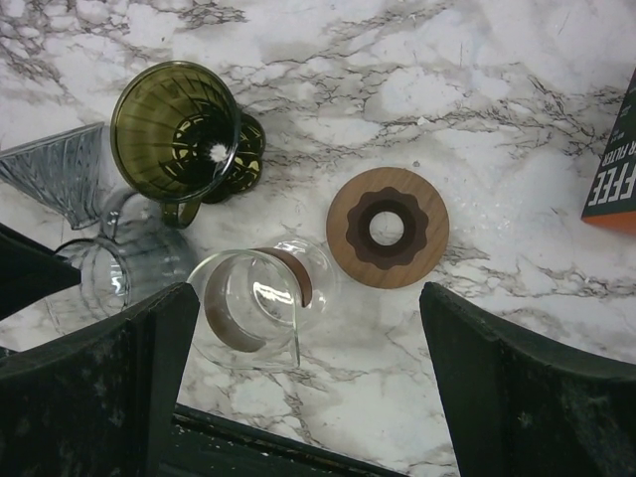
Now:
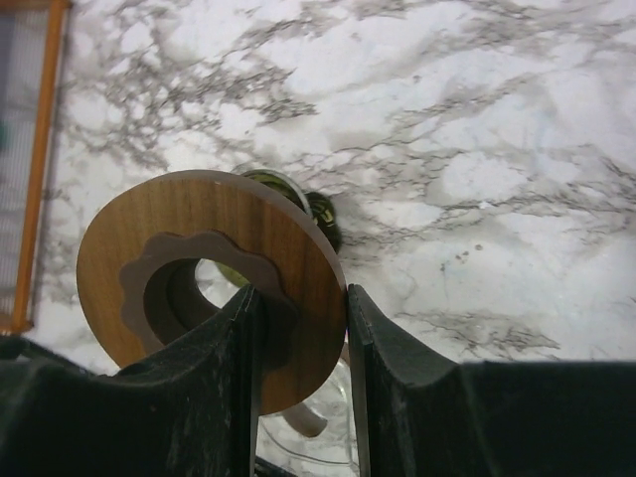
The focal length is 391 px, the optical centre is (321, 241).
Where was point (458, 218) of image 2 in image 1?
[396, 134]
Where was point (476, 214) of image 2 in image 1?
[414, 130]
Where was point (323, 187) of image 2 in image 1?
[254, 102]
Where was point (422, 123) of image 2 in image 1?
[361, 36]
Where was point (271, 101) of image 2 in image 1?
[193, 4]
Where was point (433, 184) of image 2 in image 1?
[372, 99]
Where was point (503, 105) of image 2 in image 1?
[441, 21]
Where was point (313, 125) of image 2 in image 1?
[242, 34]
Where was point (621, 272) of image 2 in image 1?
[543, 184]
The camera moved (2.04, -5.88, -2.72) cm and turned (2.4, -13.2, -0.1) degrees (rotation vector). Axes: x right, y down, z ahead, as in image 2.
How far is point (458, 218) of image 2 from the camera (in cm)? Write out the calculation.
In image 1: (396, 134)
Lens distortion: small
Corrected for the turn = (396, 134) rotated by (-2.4, 13.2, 0.1) degrees = (494, 144)
Disparity in y = 144 - 218 = -74 px
Pixels from centre = 144 - 241 = -97 px
Depth = (focal length · move down - pixels from centre · move ahead) / disparity = (391 · (-5.88) - (-97) · (-2.72)) / (-74) = (-2299.08 - 263.84) / (-74) = -2562.92 / (-74) = 34.6 cm
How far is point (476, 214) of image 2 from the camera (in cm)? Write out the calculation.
In image 1: (414, 130)
Lens distortion: small
Corrected for the turn = (414, 130) rotated by (-2.4, 13.2, 0.1) degrees = (515, 139)
Disparity in y = 139 - 214 = -75 px
Pixels from centre = 139 - 241 = -102 px
Depth = (focal length · move down - pixels from centre · move ahead) / disparity = (391 · (-5.88) - (-102) · (-2.72)) / (-75) = (-2299.08 - 277.44) / (-75) = -2576.52 / (-75) = 34.4 cm
